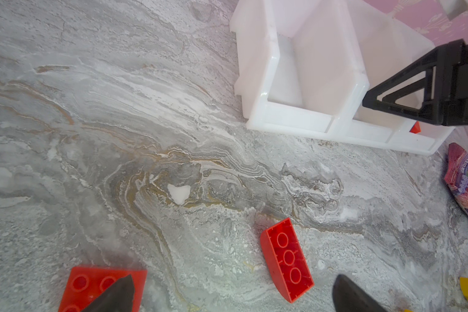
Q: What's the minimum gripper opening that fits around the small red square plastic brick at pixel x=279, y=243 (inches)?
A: Something like 1.5 in.
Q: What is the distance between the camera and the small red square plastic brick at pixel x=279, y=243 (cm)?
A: That's 20.6 cm.
